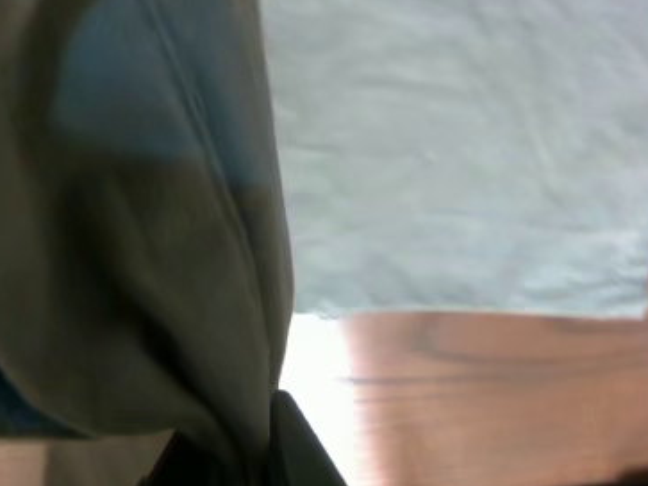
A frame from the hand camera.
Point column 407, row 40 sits 30.4 centimetres from the camera.
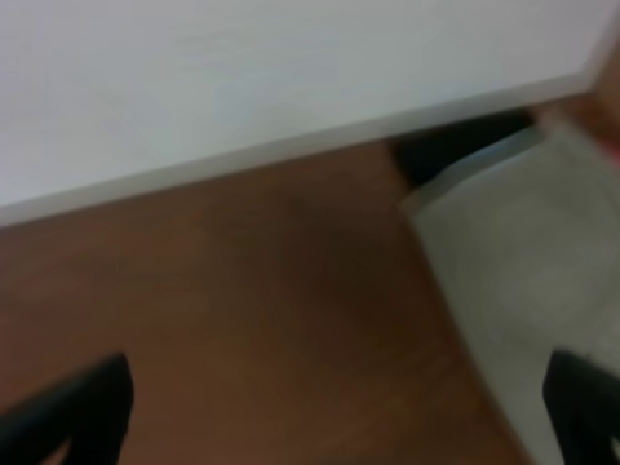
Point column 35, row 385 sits 39.9 centimetres from the camera.
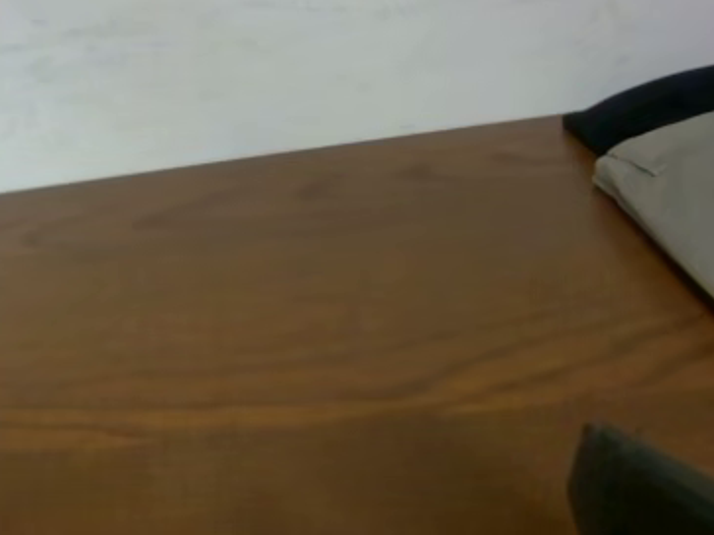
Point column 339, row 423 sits 32.2 centimetres from the camera.
